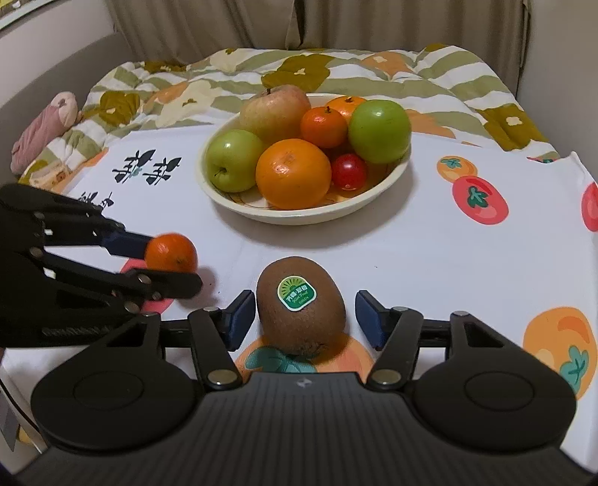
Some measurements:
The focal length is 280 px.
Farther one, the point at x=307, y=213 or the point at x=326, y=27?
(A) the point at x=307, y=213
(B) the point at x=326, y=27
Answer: B
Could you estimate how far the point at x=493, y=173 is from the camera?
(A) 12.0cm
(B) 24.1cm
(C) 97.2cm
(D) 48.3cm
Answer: B
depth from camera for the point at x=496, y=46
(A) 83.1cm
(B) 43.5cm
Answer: A
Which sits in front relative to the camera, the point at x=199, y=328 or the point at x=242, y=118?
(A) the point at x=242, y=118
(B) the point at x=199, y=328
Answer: B
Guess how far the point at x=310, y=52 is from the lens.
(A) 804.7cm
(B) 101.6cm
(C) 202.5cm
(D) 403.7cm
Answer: B
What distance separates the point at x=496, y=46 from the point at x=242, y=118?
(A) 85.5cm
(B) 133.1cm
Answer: B
